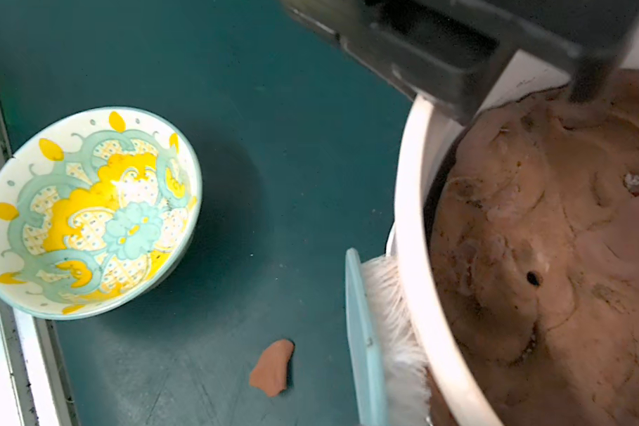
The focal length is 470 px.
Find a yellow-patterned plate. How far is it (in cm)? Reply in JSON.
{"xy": [91, 209], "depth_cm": 32.6}
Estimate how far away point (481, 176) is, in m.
0.197
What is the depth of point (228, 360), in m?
0.295
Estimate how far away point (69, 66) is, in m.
0.391
